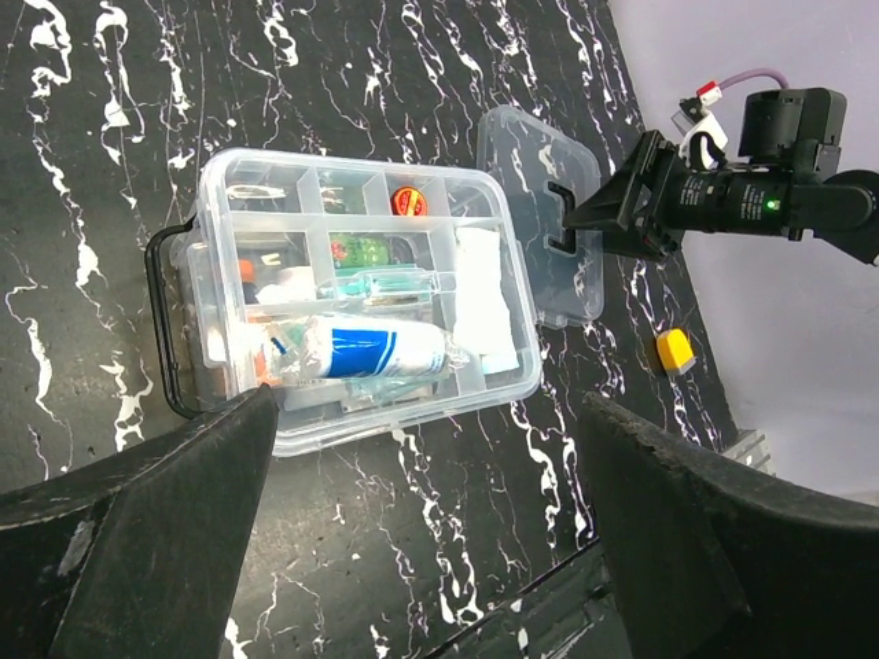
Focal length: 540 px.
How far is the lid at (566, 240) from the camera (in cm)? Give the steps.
Physical size ≈ 25.4 cm
Opposite edges: (516, 108), (596, 316)
Size in pixels = √((596 - 516)² + (316 - 108)²) = 223 px
Distance from the camera = focal length · physical size / size in pixels = 540 · 25.4 / 223 = 61.5 cm
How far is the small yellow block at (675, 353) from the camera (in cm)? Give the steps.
Physical size ≈ 5.5 cm
Opposite edges: (668, 331), (683, 373)
Size in pixels = √((683 - 668)² + (373 - 331)²) = 45 px
Distance from the camera = focal length · physical size / size in pixels = 540 · 5.5 / 45 = 66.0 cm
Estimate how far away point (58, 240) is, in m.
0.334
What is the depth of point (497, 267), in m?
0.378
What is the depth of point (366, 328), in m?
0.293
